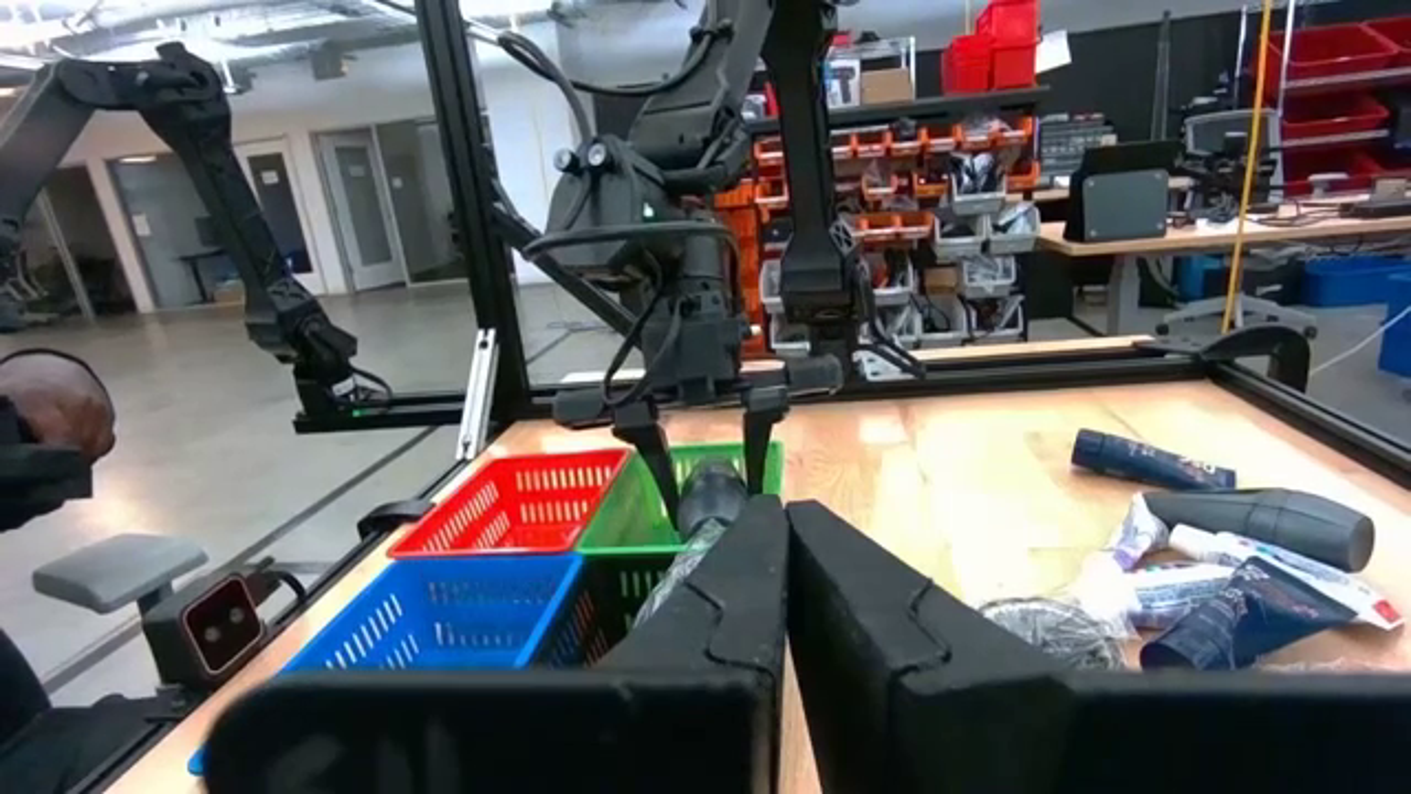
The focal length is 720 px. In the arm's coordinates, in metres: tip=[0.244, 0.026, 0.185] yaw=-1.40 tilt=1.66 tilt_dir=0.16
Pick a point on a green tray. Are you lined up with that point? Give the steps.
Green tray: pixel (629, 528)
Going straight down, the gripper lands: below the picture
Error right in the picture ≈ -0.081 m
Error up in the picture ≈ 0.326 m
Picture right, in the arm's axes = (cos(yaw), sin(yaw)) = (cos(-1.40), sin(-1.40)) = (0.170, -0.985)
Picture up, in the arm's axes = (-sin(yaw), cos(yaw)) = (0.985, 0.170)
Move = error right × picture right + error up × picture up = -0.081 × (0.170, -0.985) + 0.326 × (0.985, 0.170) = (0.307, 0.135) m
New position = tip + move = (0.244, 0.026) + (0.307, 0.135) = (0.551, 0.161) m
Distance to move = √(0.307² + 0.135²) = 0.335 m
Lined up (within 0.02 m)? 0.335 ≥ 0.02, so no
